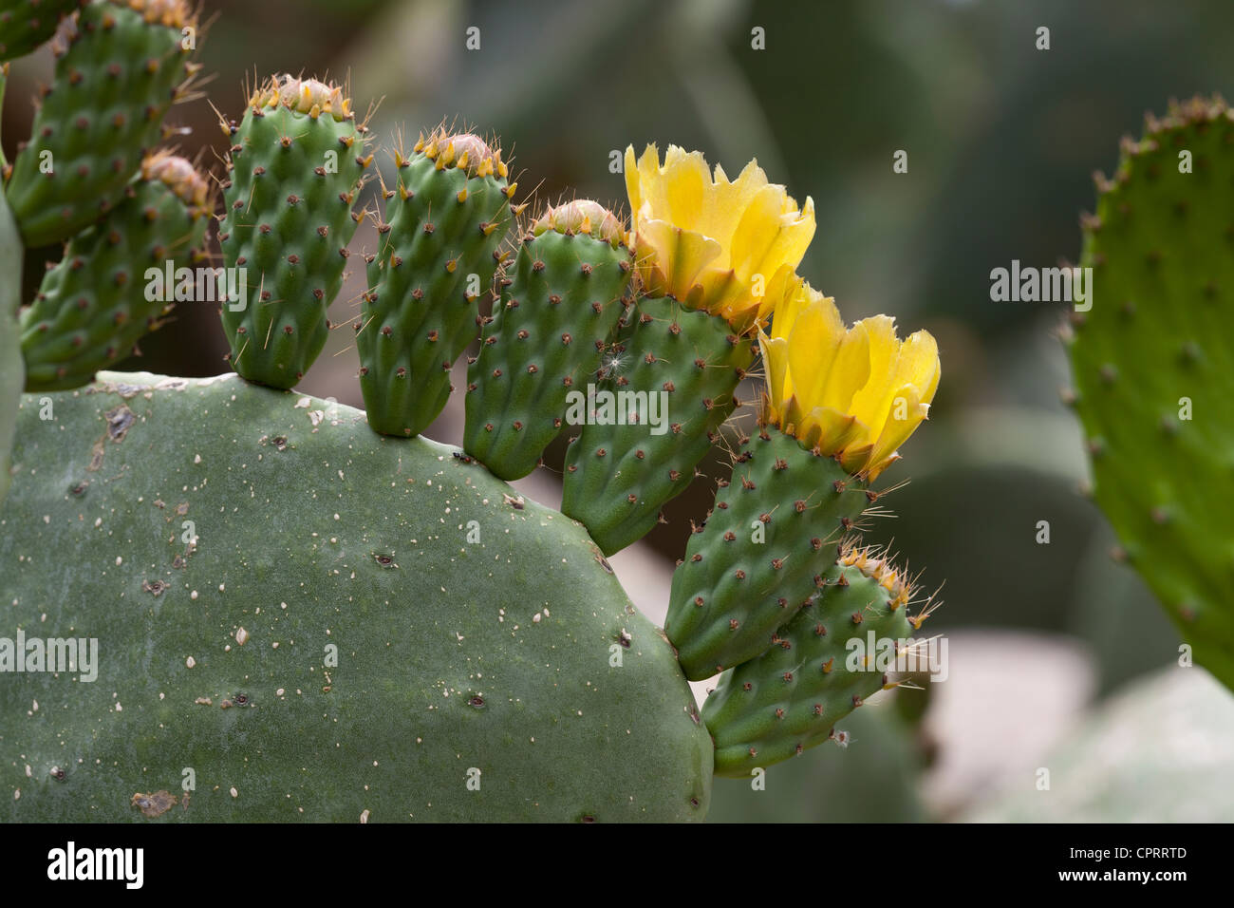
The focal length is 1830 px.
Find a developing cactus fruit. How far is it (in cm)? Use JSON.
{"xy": [683, 335], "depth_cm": 41.7}
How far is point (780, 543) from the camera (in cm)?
41.1
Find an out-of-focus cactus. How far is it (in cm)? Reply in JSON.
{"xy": [118, 277], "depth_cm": 41.3}
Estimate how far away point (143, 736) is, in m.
0.407
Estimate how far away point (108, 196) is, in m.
0.410
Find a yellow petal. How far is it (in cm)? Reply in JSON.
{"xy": [879, 373], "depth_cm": 42.0}
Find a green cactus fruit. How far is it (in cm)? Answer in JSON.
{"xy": [288, 224], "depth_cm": 41.0}
